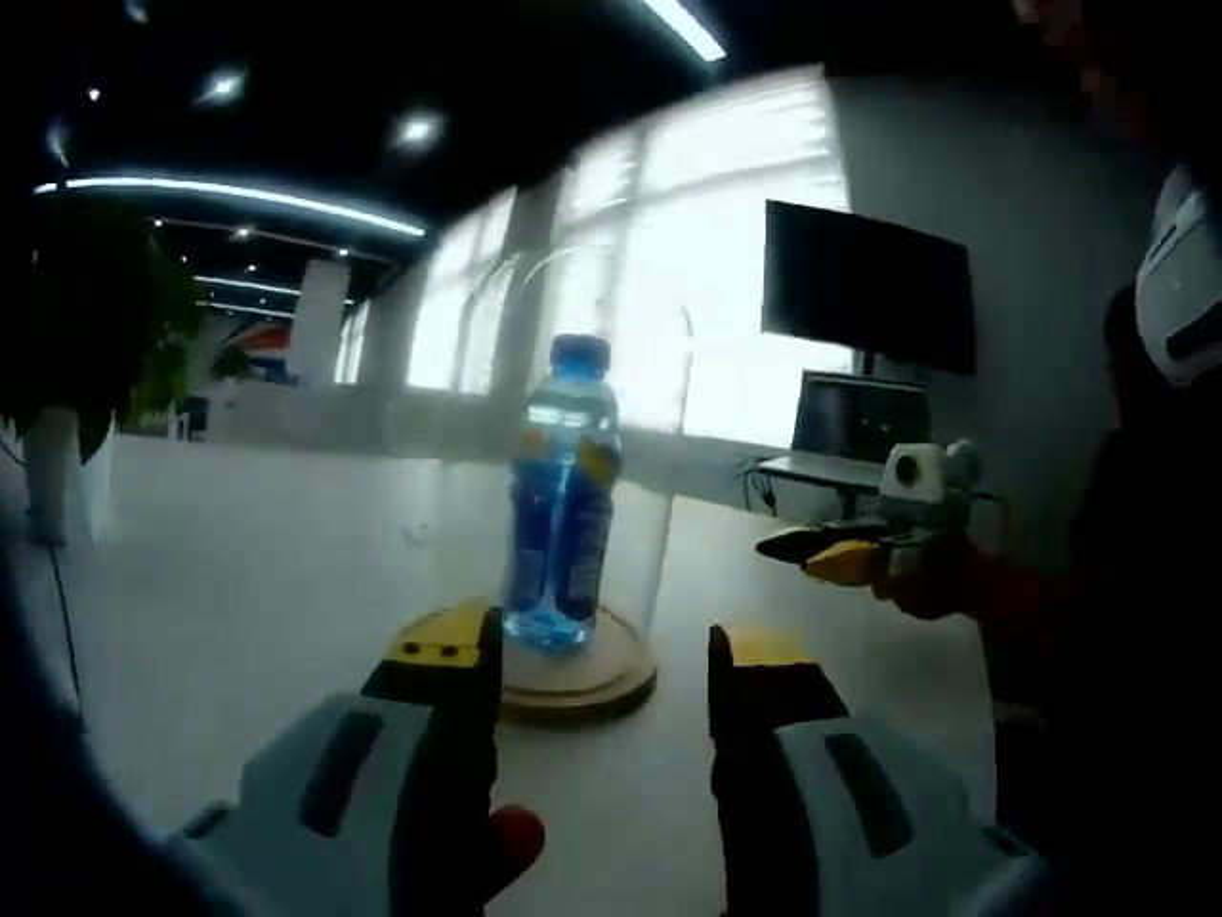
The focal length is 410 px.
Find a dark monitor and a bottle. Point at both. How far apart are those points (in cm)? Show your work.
Dark monitor: pixel (854, 281), depth ≈ 84.5 cm
Bottle: pixel (566, 463), depth ≈ 23.6 cm
Difference in the image plane ≈ 75.6 cm
Depth difference = 84.5 - 23.6 = 60.9 cm
Straight-line distance = √(difference in the image plane² + depth difference²) = √(75.6² + 60.9²) = 97.1 cm
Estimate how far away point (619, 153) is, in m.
1.904
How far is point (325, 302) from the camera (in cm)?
366.9
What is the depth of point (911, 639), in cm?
30.7
